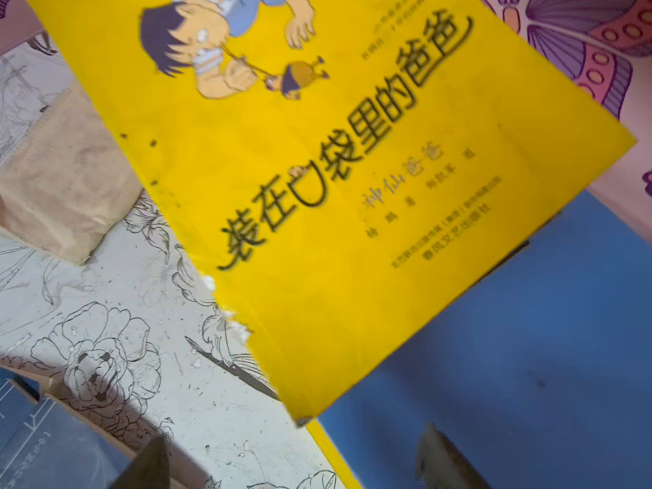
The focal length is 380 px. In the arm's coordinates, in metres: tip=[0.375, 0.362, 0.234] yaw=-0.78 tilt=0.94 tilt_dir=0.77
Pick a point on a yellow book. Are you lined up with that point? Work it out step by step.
Yellow book: at (354, 140)
Where the gripper would land if lowered vertically: (282, 450)
Error right in the image ≈ 0.025 m
Error up in the image ≈ 0.093 m
Image right, in the arm's axes = (cos(yaw), sin(yaw)) = (cos(-0.78), sin(-0.78)) = (0.711, -0.703)
Image up, in the arm's axes = (-sin(yaw), cos(yaw)) = (0.703, 0.711)
Move = error right × image right + error up × image up = 0.025 × (0.711, -0.703) + 0.093 × (0.703, 0.711) = (0.083, 0.049) m
Target = tip + move = (0.375, 0.362) + (0.083, 0.049) = (0.458, 0.411) m
Length of the move = √(0.083² + 0.049²) = 0.096 m
Lined up (within 0.02 m)? 0.096 ≥ 0.02, so no
